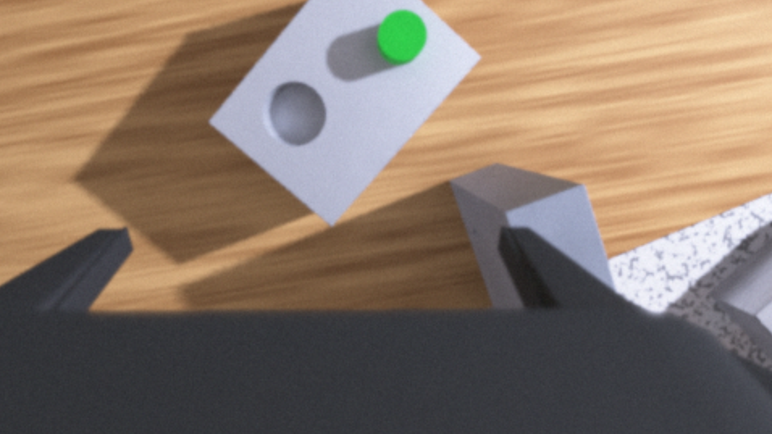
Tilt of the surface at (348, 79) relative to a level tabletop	0°
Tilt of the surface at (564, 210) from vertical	90°
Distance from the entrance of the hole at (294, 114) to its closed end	2 cm
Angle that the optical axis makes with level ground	79°
